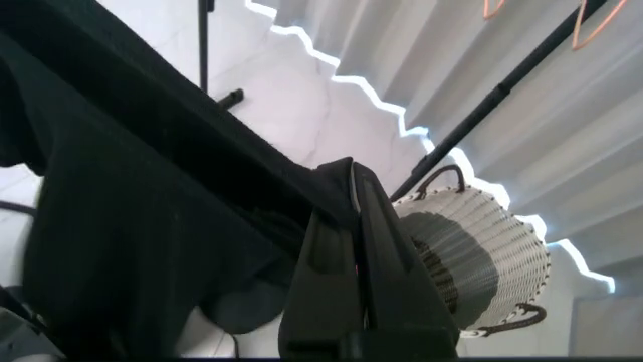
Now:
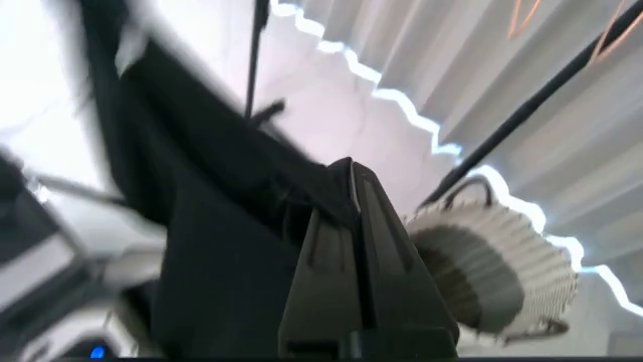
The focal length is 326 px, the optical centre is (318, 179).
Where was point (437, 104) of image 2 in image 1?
[400, 88]
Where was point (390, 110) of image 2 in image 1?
[353, 93]
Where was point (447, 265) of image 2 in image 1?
[422, 251]
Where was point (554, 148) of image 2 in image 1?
[518, 126]
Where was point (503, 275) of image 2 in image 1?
[477, 257]
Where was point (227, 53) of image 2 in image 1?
[175, 38]
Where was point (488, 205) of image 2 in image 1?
[461, 190]
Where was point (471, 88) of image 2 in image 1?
[436, 68]
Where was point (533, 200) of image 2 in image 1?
[498, 181]
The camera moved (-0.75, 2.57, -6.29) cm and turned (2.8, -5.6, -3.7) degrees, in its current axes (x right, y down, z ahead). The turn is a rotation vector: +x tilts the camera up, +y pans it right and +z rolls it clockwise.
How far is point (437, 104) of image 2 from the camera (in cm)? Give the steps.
Match in image 1: (400, 88)
Lens distortion: small
Without the rotation = (400, 88) rotated by (-2.8, 5.6, 3.7) degrees = (439, 109)
Disparity in y = 109 - 104 = 5 px, too small to triangulate
Depth by eye ≈ 138.0 cm
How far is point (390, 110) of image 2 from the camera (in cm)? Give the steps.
Match in image 1: (353, 93)
Lens distortion: small
Without the rotation = (353, 93) rotated by (-2.8, 5.6, 3.7) degrees = (390, 112)
Disparity in y = 112 - 110 = 2 px, too small to triangulate
Depth by eye ≈ 157.9 cm
